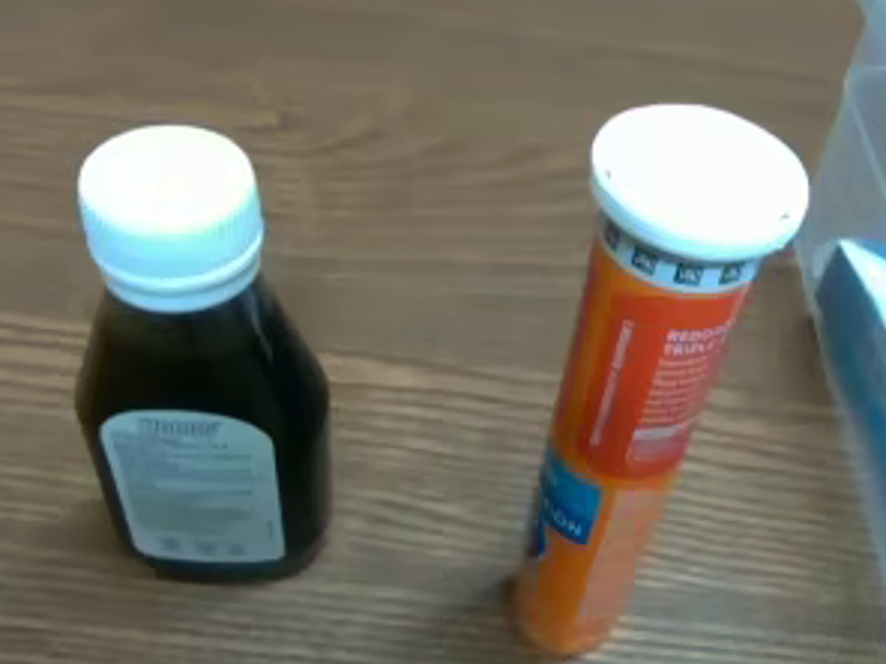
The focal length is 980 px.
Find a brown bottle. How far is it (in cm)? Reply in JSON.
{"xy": [202, 384], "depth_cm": 18.6}
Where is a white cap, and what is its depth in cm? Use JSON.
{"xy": [701, 183], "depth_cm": 14.4}
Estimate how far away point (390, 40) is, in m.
0.418
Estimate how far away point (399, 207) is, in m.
0.344
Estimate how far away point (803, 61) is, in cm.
45.7
